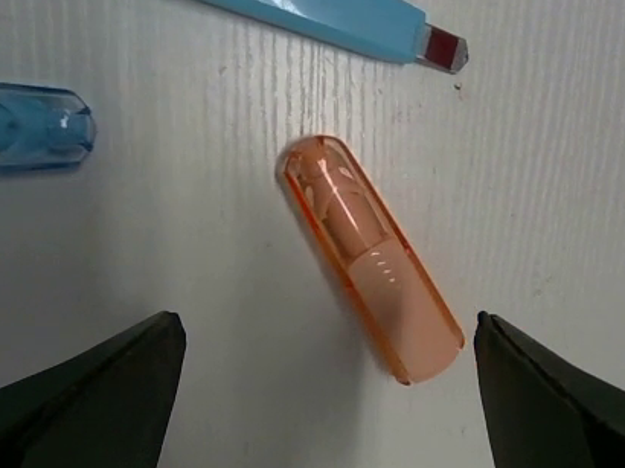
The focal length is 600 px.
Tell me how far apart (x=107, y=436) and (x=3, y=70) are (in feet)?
0.348

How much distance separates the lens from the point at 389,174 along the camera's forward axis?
7.43 inches

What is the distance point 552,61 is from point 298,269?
10.8 cm

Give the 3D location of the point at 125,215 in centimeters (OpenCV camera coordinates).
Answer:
(-5.3, -0.5, 17.4)

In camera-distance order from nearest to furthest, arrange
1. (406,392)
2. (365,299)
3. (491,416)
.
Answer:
(491,416)
(365,299)
(406,392)

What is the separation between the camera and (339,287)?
19.1 cm

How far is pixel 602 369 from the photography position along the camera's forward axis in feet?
0.720

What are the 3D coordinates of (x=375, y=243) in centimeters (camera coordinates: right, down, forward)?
(1.9, 0.3, 18.0)

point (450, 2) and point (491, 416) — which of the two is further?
point (450, 2)

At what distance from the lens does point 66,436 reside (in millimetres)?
91

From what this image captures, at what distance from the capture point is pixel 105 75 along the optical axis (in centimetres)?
16.8

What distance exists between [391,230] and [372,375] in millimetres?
51

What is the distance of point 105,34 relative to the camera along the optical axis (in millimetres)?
166

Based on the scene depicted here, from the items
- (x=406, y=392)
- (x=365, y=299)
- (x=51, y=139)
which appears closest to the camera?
(x=51, y=139)

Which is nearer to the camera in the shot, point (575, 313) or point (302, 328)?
point (302, 328)

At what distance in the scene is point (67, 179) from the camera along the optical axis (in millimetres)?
170

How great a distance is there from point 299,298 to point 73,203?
0.071m

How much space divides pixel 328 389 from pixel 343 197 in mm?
65

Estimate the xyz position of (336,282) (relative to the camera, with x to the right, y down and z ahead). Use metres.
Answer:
(0.008, 0.016, 0.191)

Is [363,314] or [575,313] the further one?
[575,313]

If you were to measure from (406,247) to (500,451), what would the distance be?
0.078 meters

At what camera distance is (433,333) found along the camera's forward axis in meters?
0.187

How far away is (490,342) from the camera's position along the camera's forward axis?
134 mm
